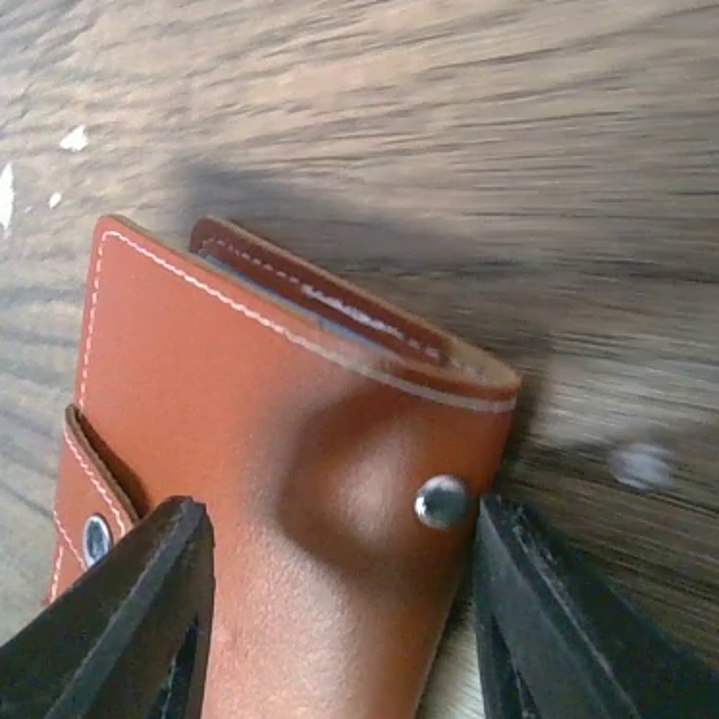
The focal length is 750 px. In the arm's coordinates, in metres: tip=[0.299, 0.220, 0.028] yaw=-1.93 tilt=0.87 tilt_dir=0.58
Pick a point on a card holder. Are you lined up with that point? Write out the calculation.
Card holder: at (253, 386)
Spot straight below the gripper: (345, 543)
Error right in the image ≈ -0.016 m
Error up in the image ≈ 0.019 m
Image right, in the arm's axes = (cos(yaw), sin(yaw)) = (cos(-1.93), sin(-1.93)) = (-0.352, -0.936)
Image up, in the arm's axes = (-sin(yaw), cos(yaw)) = (0.936, -0.352)
Move = error right · image right + error up · image up = -0.016 · (-0.352, -0.936) + 0.019 · (0.936, -0.352) = (0.023, 0.008) m
New position = tip + move = (0.299, 0.220) + (0.023, 0.008) = (0.322, 0.228) m
Length of the move = √(0.023² + 0.008²) = 0.024 m
Lined up (within 0.02 m)? 0.024 ≥ 0.02, so no
